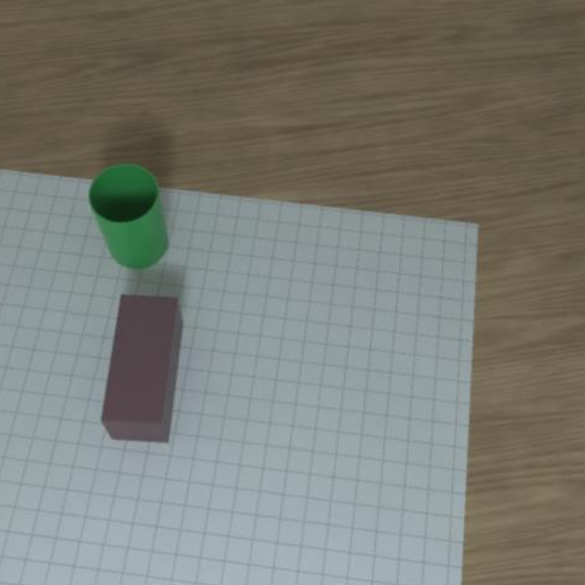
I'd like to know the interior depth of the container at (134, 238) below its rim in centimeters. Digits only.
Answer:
8
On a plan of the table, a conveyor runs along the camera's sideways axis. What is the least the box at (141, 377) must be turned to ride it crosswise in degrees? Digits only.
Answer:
3
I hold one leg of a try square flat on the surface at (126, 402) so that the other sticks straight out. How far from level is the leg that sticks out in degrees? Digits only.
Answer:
90
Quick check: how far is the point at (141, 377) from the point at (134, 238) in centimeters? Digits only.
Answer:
13
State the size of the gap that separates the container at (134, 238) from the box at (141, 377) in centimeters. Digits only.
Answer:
5
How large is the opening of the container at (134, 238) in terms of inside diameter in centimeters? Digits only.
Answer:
6
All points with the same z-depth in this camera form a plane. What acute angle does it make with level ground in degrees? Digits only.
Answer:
26
